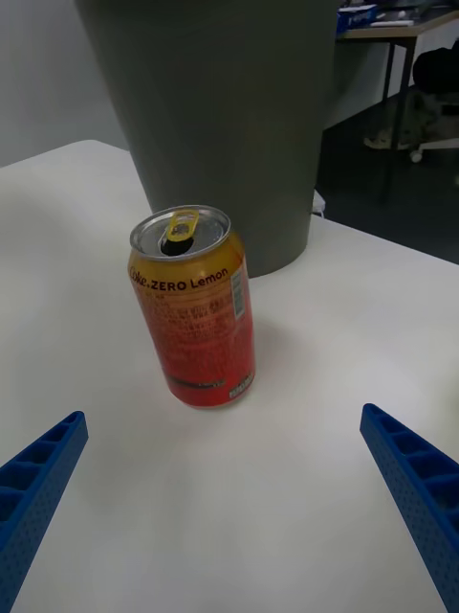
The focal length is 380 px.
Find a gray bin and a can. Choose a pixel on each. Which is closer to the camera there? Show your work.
Gray bin: pixel (230, 116), depth ≈ 26.5 cm
Can: pixel (194, 306), depth ≈ 19.5 cm
Compare the depths: 19.5 < 26.5
Answer: can
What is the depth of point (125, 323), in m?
0.347
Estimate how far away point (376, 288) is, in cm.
33.8
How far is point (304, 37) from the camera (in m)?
0.244
